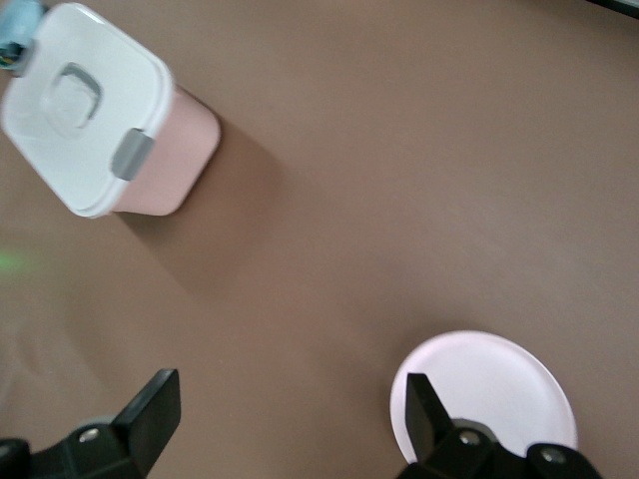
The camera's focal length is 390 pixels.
(1) At what distance from the camera does the spot at pixel column 351, row 307 appear in cm?
Solution: Approx. 50.4 centimeters
(2) How far from the camera would you say the spot at pixel column 295, row 173 is in cm?
Solution: Approx. 56.6 centimeters
(3) The spot at pixel column 215, row 364: less than 40 centimeters from camera?
Solution: No
(4) What's the range from the camera to the spot at pixel column 46, row 270 in cm?
Solution: Approx. 77.5 centimeters
(5) camera to the spot at pixel column 591, row 174 distance pls
[cm]
Solution: Approx. 41.4 centimeters
(6) Camera distance of the spot at pixel column 346, row 44 in cm?
Solution: Approx. 55.9 centimeters
(7) Need depth of the spot at pixel column 447, row 220 from the camera. [cm]
Solution: Approx. 46.9 centimeters
